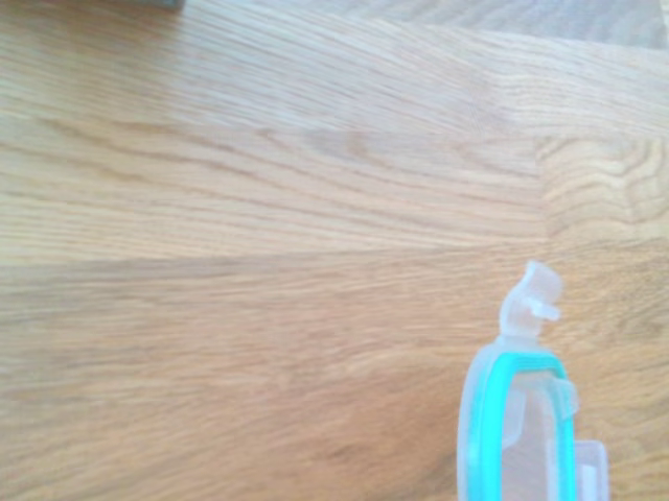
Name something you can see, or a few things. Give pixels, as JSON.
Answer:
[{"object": "lid", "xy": [518, 419]}]

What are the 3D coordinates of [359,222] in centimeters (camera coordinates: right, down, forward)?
(0.6, -1.3, 25.4)

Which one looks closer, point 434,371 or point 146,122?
point 146,122

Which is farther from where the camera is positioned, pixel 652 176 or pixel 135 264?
pixel 652 176

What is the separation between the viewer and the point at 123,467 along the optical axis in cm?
21.0

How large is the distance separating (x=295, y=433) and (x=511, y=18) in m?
0.215

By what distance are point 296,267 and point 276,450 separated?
2.66 inches

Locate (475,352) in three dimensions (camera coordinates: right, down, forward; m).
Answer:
(0.056, 0.042, 0.265)

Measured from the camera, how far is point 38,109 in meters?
0.215

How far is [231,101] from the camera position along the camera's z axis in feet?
0.791

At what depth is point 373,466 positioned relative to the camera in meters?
0.241

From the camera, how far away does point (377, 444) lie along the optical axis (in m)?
0.243

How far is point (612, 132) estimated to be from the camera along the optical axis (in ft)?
1.026

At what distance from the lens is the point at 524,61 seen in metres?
0.299

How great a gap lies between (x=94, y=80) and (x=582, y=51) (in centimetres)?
23.0

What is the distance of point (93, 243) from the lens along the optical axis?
216 millimetres

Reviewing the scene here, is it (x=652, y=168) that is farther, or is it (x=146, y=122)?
(x=652, y=168)

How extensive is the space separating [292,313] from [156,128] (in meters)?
0.084
